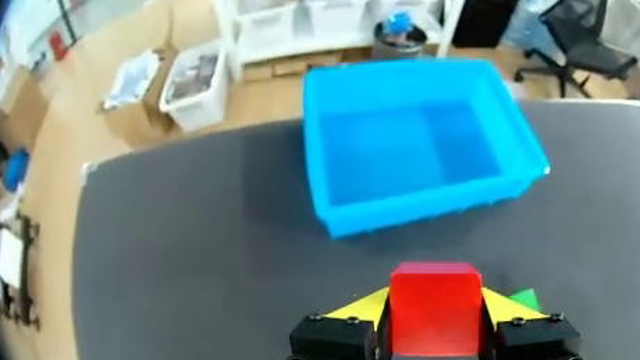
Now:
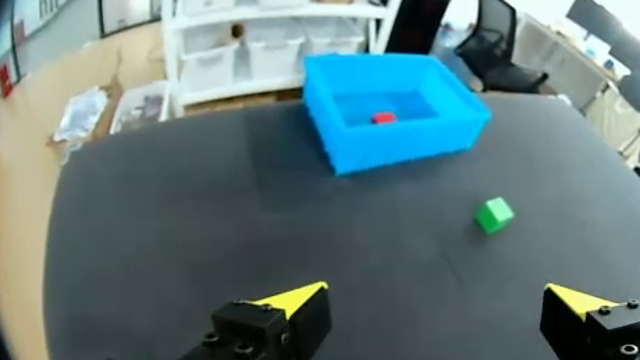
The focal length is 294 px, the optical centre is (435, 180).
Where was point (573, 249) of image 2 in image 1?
[607, 341]
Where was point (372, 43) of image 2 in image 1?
[447, 4]
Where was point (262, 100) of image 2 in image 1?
[325, 60]
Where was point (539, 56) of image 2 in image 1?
[630, 30]
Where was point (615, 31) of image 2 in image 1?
out of view
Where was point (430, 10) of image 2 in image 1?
out of view
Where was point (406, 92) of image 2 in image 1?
[454, 103]
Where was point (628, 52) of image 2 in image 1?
out of view
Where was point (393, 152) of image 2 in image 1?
[406, 215]
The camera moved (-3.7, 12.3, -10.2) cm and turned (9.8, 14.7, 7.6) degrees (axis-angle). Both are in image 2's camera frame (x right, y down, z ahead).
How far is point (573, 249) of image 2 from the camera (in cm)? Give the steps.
In image 1: (607, 341)
Lens distortion: too large to triangulate
Estimated depth: about 39.6 cm
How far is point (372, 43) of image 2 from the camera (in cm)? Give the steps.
In image 1: (447, 4)
Lens distortion: too large to triangulate
Estimated depth: about 153.2 cm
